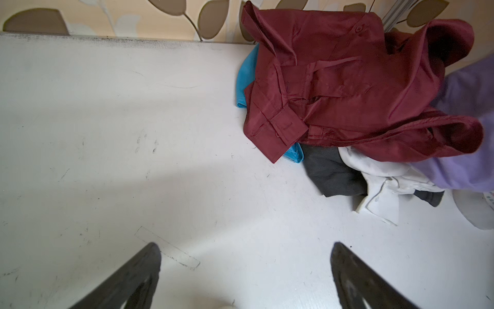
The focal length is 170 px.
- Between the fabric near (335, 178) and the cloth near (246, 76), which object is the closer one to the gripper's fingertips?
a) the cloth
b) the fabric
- b
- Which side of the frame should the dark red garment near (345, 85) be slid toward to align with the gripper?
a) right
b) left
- b
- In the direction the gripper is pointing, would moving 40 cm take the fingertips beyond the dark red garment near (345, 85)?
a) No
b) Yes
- b
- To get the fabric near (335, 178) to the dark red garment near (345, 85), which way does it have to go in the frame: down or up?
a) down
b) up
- b
